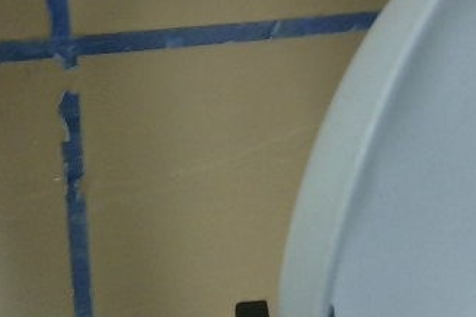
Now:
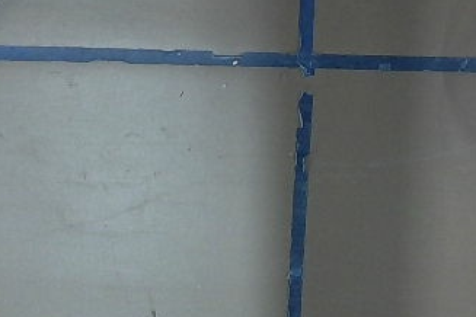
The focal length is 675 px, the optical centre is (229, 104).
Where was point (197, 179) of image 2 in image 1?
out of view
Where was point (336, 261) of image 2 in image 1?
[139, 304]
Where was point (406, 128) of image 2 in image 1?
[211, 123]
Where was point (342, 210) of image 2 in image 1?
[139, 240]
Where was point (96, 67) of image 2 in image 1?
out of view
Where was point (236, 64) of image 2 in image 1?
out of view
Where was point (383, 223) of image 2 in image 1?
[194, 246]
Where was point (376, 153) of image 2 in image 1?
[175, 161]
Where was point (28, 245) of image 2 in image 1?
out of view
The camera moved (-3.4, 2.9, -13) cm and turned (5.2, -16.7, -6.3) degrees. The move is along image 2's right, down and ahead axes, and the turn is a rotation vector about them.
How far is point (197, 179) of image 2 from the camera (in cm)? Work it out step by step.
Match in image 1: out of view, so can't triangulate
Depth ≈ 47.4 cm
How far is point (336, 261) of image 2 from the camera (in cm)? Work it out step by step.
Match in image 1: (139, 304)
Lens distortion: small
Corrected for the turn = (139, 304) rotated by (-5.2, 16.7, 6.3) degrees = (311, 372)
Parallax in y = 372 - 261 = 111 px
Pixels from centre = 372 - 104 = 268 px
Depth = (focal length · move down - pixels from centre · move ahead) / parallax = (675 · 2.9 - 268 · (-13)) / 111 = (1957.5 - (-3484)) / 111 = 5441.5 / 111 = 49.0 cm
